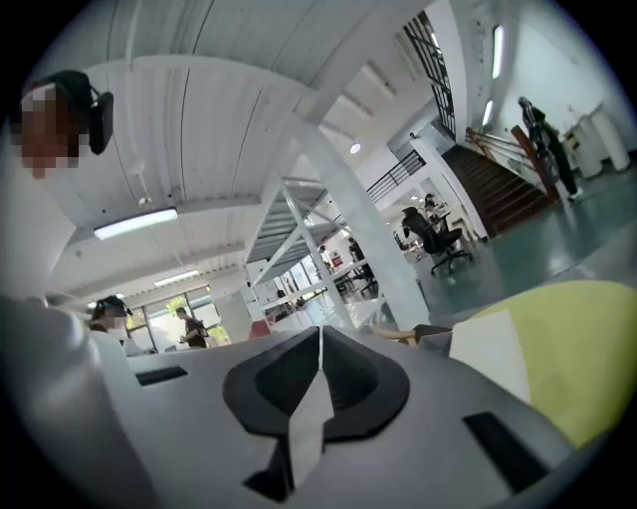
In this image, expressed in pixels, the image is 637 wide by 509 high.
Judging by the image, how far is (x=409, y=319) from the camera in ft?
3.565

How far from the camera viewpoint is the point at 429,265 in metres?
2.597

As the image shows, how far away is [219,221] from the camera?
2654mm

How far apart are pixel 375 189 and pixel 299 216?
6937 millimetres

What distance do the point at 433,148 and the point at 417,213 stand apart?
4.048 ft

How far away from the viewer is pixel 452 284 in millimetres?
1451

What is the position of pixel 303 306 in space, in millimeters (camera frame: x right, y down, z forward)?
(-802, 2323, 6215)

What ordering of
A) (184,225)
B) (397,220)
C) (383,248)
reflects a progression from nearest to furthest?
(383,248) < (184,225) < (397,220)

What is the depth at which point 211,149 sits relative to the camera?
1344mm

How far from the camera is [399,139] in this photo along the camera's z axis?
540.4 cm

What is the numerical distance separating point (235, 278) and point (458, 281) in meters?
5.888

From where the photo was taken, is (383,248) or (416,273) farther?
(416,273)

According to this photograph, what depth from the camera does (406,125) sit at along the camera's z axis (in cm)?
486.7

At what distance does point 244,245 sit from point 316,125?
3575mm

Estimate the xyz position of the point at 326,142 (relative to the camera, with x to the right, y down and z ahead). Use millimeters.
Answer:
(56, -1194, 1415)

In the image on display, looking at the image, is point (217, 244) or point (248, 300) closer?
point (217, 244)

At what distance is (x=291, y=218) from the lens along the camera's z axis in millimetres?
1817
